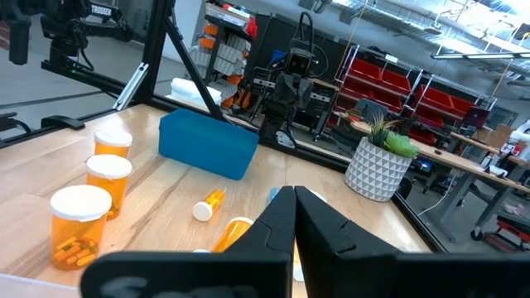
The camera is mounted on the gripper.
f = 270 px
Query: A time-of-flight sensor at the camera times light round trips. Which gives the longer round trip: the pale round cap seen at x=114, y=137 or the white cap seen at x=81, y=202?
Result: the pale round cap
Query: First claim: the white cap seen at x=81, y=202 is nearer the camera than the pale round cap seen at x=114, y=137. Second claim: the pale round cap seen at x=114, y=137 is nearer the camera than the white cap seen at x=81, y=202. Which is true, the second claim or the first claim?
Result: the first claim
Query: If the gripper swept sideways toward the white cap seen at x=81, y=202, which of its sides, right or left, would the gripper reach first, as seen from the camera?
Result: right
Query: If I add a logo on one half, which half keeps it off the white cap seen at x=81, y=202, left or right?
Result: right
